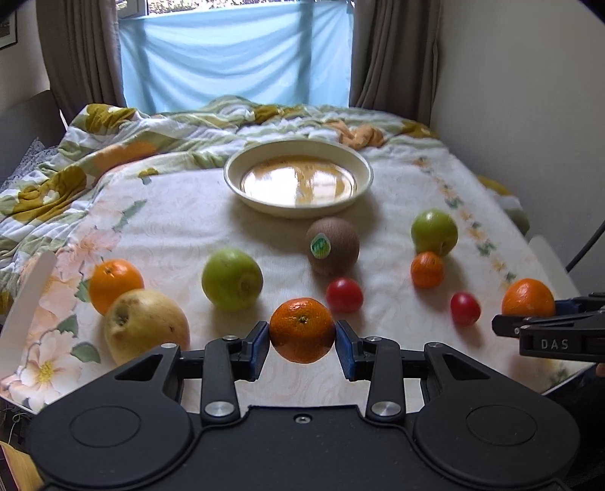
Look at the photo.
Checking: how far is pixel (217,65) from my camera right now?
118.8cm
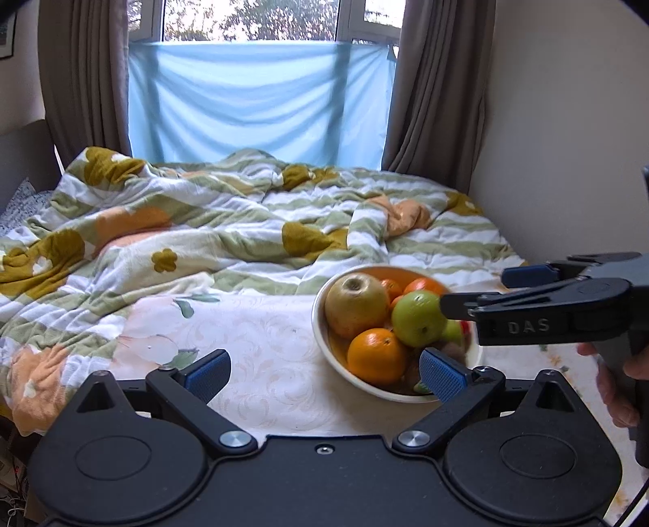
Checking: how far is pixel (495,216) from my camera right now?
114.4cm
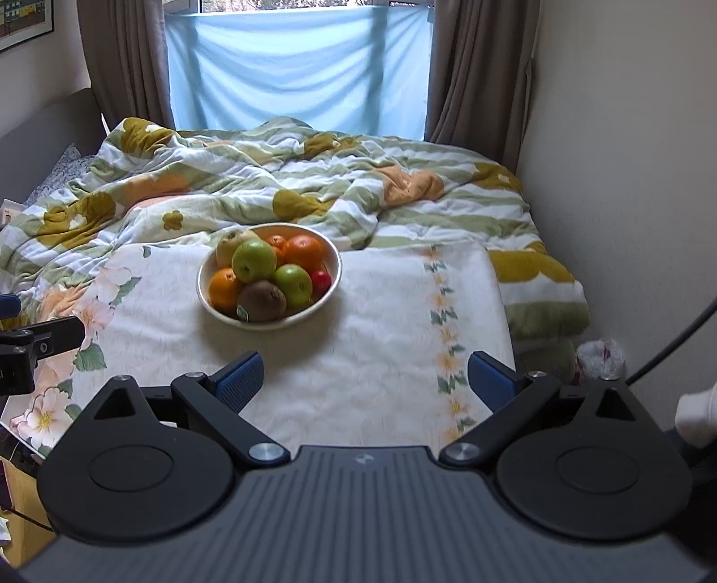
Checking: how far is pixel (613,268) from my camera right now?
69.9cm
